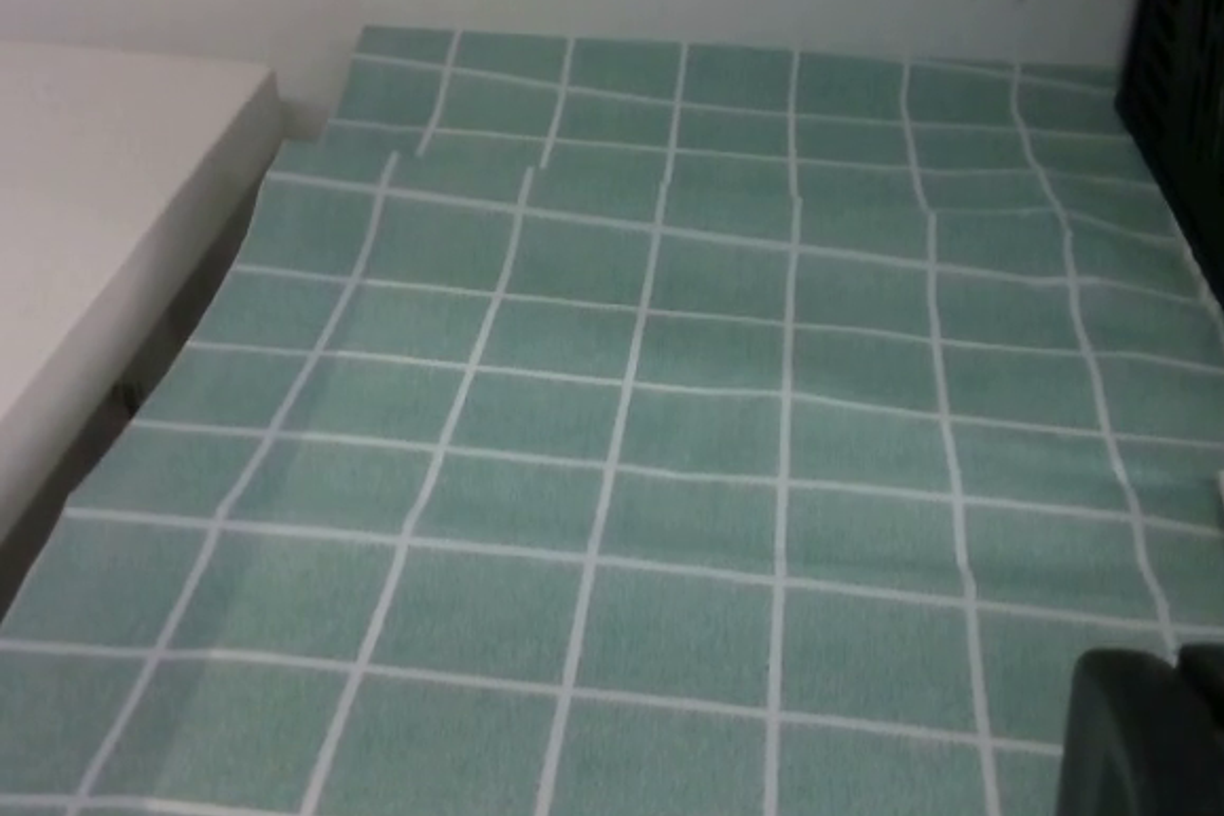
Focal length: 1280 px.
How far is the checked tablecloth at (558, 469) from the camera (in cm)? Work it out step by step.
Actual size ≈ 33.5 cm
Endpoints: (96, 469), (1214, 471)
Size in the image = √((1214 - 96)² + (471 - 469)²) = 1118 px
Depth = focal length × actual size / size in the image = 1280 × 33.5 / 1118 = 38.4 cm
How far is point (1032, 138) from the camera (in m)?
0.562
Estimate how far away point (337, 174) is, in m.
0.500
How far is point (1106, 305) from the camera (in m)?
0.469
